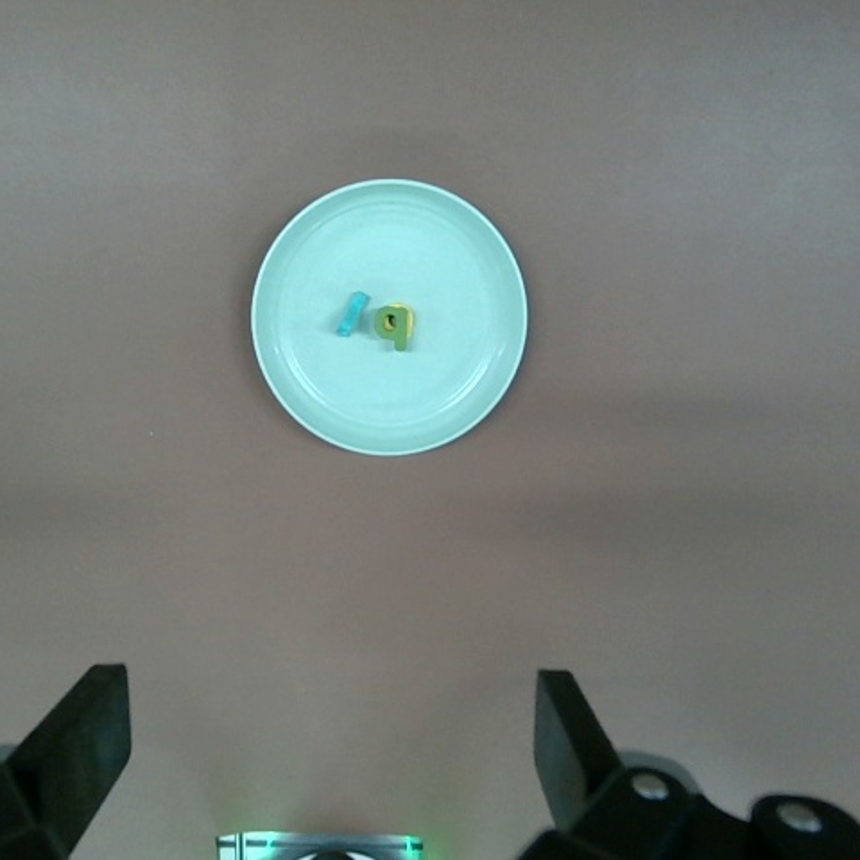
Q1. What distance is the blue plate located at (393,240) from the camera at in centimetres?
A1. 50.2 cm

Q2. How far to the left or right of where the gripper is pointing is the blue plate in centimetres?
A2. right 2.1 cm

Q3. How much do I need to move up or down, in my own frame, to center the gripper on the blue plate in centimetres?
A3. up 15.8 cm

